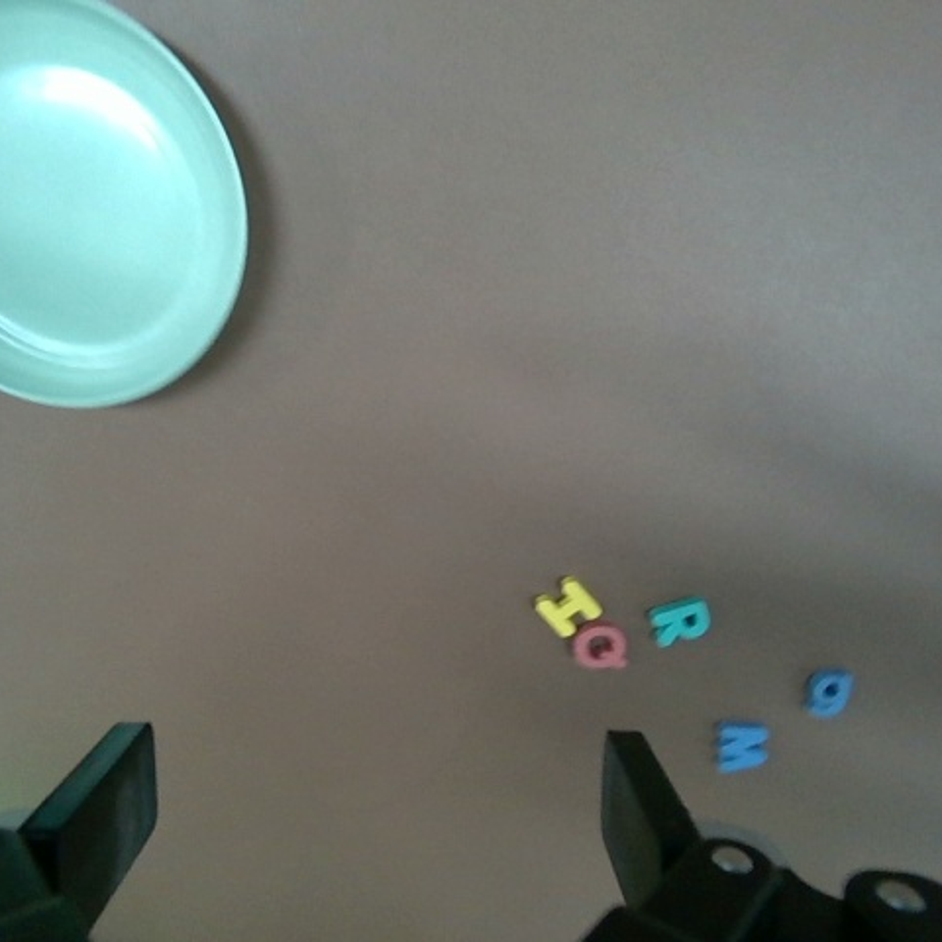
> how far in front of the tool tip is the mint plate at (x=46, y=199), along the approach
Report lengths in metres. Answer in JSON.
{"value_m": 0.248}
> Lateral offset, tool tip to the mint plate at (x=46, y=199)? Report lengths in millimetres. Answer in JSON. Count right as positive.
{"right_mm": -190}
